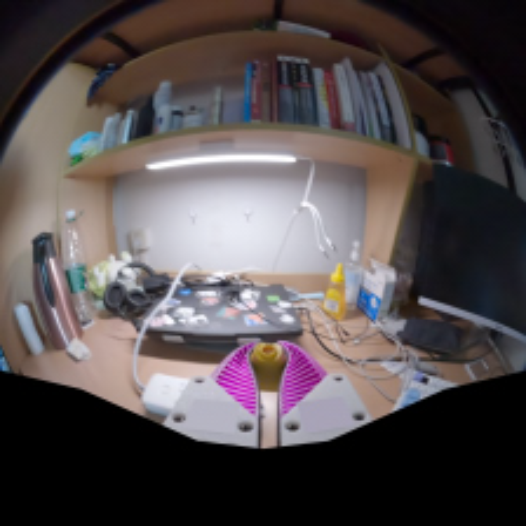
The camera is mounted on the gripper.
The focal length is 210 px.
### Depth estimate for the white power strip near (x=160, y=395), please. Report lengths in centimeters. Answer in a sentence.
The scene depth at the white power strip near (x=160, y=395) is 23.1 centimetres.

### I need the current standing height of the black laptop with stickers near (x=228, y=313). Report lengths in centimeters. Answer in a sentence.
In this pose, the height of the black laptop with stickers near (x=228, y=313) is 8.3 centimetres.

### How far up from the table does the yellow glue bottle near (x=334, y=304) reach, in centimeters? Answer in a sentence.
As it sits, the yellow glue bottle near (x=334, y=304) is 13.6 centimetres tall.

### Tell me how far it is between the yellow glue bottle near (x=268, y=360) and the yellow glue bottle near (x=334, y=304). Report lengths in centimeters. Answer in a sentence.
As the crow flies, the yellow glue bottle near (x=268, y=360) to the yellow glue bottle near (x=334, y=304) is 43.7 centimetres.

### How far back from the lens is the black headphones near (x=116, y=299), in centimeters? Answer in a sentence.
Seen from the camera, the black headphones near (x=116, y=299) lie at a depth of 48.1 centimetres.

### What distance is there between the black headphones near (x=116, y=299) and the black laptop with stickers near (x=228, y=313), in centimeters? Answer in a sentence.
The black laptop with stickers near (x=228, y=313) lies at a distance from the black headphones near (x=116, y=299) of about 35.8 centimetres.

